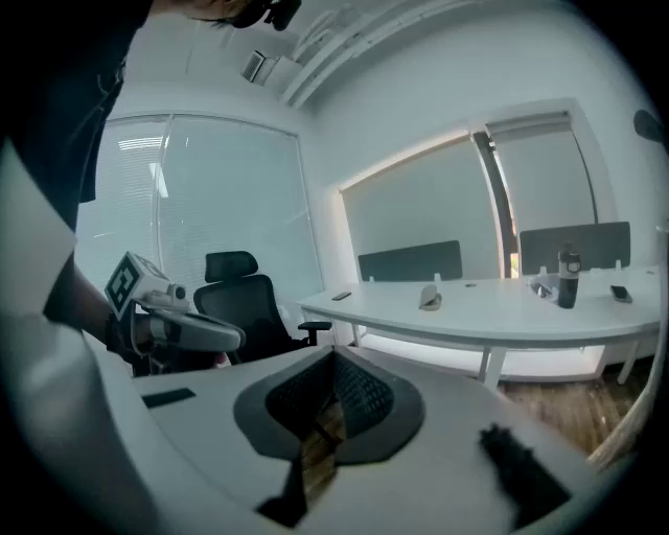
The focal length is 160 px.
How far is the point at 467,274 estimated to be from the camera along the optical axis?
949 millimetres

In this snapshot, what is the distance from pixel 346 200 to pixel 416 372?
1.69m

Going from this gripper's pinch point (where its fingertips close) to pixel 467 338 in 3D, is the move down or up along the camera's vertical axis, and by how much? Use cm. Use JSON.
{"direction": "down", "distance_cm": 17.0}

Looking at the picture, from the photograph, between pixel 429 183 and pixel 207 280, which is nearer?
pixel 207 280

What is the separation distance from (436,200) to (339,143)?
3.651ft

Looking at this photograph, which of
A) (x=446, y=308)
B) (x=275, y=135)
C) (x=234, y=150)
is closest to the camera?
(x=446, y=308)

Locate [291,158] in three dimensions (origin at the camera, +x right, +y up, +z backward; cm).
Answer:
(-43.3, 104.9, -131.8)

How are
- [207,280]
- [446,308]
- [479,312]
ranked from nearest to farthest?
[479,312], [446,308], [207,280]

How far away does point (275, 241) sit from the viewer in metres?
1.19

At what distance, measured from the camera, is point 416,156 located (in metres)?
1.03

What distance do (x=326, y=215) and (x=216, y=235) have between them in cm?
98.4

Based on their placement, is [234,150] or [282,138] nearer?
[234,150]

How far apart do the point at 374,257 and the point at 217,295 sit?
113.8cm

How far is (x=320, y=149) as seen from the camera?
1.53 metres

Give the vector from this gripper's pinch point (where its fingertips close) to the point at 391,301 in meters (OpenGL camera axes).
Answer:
(0.298, -0.127, -0.691)

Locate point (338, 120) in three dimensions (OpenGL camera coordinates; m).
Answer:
(0.021, 1.562, -1.329)

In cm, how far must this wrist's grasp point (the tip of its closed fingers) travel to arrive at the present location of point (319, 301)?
100.9

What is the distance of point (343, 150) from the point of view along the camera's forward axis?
137.1 cm

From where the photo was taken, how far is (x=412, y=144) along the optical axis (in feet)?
3.10

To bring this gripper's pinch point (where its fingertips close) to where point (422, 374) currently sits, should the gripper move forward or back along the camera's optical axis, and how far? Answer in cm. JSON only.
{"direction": "back", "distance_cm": 4.1}

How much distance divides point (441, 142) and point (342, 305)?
1.38m

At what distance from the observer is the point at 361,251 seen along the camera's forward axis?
1571 millimetres

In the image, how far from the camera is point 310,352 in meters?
0.10

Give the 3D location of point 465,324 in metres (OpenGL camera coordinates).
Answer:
(0.429, -0.190, -0.422)

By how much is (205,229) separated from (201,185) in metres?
0.33

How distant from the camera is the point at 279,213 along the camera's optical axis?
1231mm

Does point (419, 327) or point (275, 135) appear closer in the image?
point (419, 327)
